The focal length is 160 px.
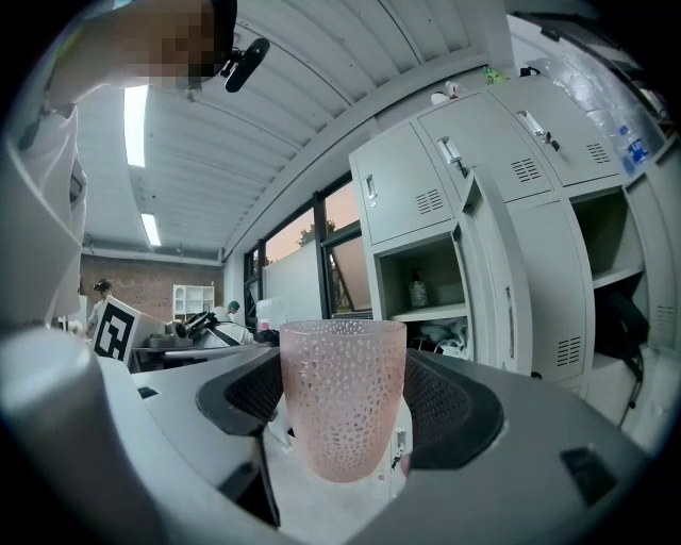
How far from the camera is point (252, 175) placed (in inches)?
68.15

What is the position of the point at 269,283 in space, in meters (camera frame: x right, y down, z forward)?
(-1.195, 0.196, 2.566)

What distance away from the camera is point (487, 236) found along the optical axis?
0.19 m

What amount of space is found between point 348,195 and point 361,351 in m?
1.81

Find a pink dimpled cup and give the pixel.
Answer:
(343, 395)

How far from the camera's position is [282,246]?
2.41 m

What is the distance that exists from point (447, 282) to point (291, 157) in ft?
6.49

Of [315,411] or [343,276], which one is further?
[343,276]

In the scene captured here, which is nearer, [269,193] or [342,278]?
[342,278]

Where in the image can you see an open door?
[493, 277]

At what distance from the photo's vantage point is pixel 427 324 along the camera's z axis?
0.59 m

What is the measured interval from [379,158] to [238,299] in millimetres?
3671

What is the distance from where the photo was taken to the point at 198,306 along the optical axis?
9.894 ft

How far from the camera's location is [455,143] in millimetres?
340

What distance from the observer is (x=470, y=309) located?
0.32 metres

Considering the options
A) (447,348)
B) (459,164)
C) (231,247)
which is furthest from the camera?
(231,247)

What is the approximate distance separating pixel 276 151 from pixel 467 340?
219.8 cm

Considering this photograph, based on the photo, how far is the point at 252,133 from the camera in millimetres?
1192

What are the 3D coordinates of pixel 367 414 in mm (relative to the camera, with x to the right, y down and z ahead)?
(13, 71, 64)
